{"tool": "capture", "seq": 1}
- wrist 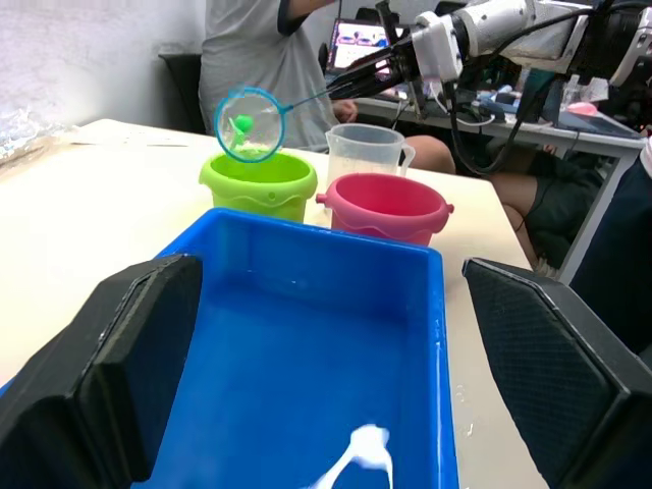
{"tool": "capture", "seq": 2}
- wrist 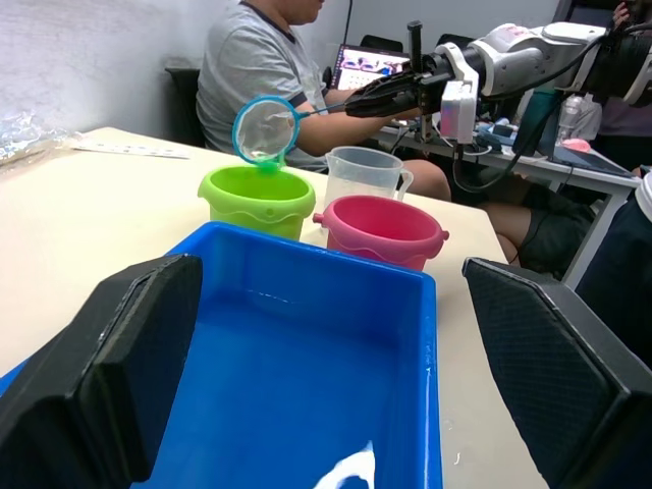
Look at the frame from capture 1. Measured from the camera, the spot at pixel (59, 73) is 71.0 cm away.
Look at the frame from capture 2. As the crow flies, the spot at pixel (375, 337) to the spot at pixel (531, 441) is 26.1 cm.
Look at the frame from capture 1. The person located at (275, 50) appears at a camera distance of 95.9 cm.
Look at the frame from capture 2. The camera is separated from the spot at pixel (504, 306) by 7.9 cm.
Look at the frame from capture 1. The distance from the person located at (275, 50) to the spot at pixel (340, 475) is 95.4 cm.
